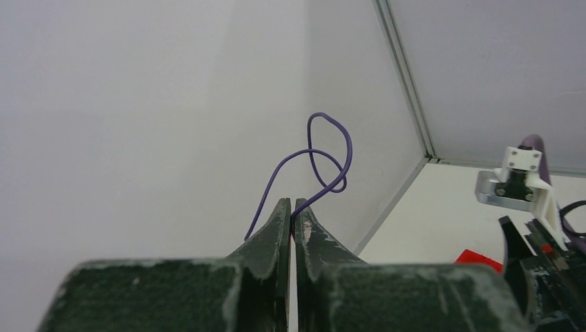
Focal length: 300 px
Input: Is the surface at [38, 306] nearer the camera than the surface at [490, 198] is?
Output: no
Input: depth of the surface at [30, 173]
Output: approximately 15.2in
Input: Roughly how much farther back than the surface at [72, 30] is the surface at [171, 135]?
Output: approximately 3.7in
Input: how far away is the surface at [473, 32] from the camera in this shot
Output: approximately 26.7in
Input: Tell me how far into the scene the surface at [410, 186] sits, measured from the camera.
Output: approximately 34.8in
